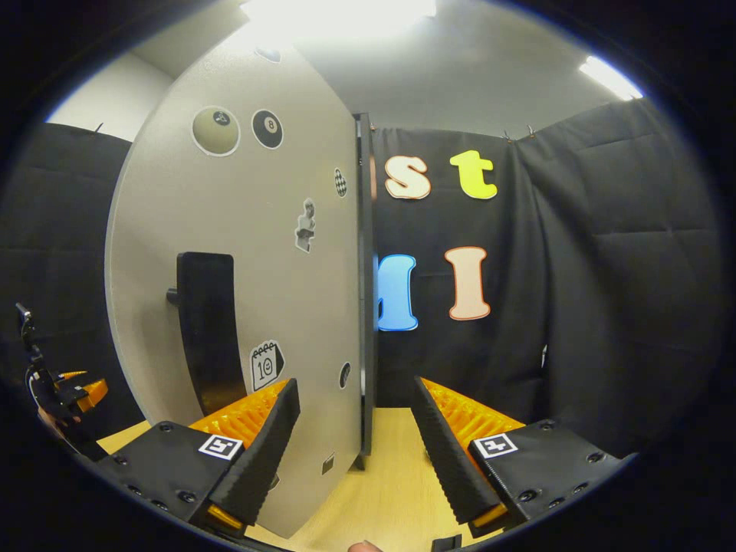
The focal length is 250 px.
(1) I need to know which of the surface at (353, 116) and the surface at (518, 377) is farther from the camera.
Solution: The surface at (518, 377).
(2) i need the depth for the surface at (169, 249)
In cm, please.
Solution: 10.9 cm.
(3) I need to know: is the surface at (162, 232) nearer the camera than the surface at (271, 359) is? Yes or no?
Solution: Yes.
